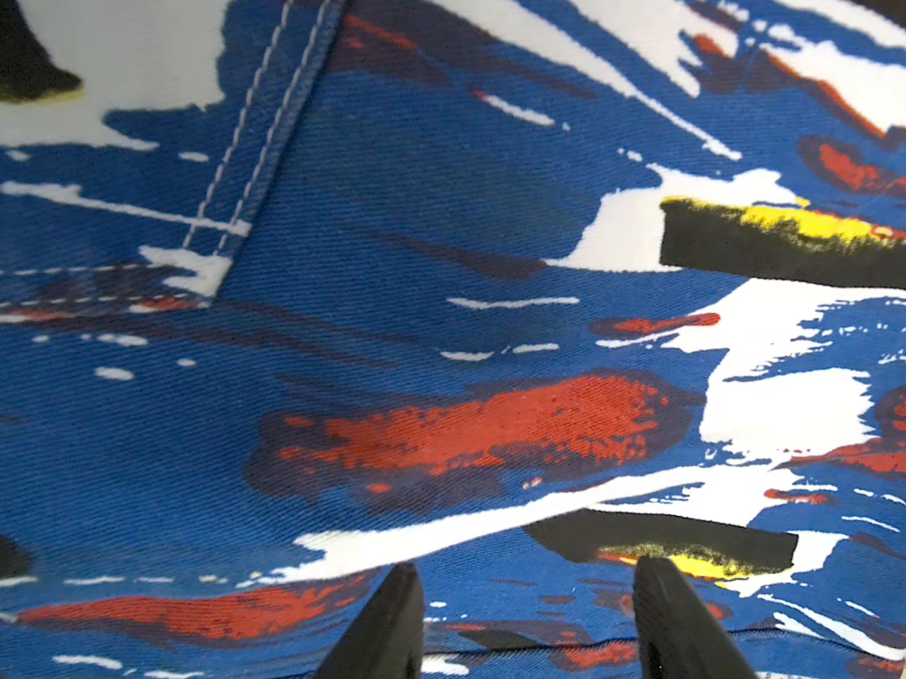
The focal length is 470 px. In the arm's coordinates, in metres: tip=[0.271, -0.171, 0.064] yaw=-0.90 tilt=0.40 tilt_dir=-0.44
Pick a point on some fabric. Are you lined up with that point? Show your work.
Fabric: pixel (721, 225)
Going straight down, the gripper lands at: (461, 439)
Error right in the image ≈ 0.072 m
Error up in the image ≈ 0.059 m
Image right, in the arm's axes = (cos(yaw), sin(yaw)) = (cos(-0.90), sin(-0.90)) = (0.622, -0.783)
Image up, in the arm's axes = (-sin(yaw), cos(yaw)) = (0.783, 0.622)
Move = error right * image right + error up * image up = 0.072 * (0.622, -0.783) + 0.059 * (0.783, 0.622) = (0.091, -0.020) m
New position = tip + move = (0.271, -0.171) + (0.091, -0.020) = (0.362, -0.191) m
Distance to move = sqrt(0.091^2 + (-0.020)^2) = 0.093 m
Lined up (within 0.02 m)? 0.093 >= 0.02, so no
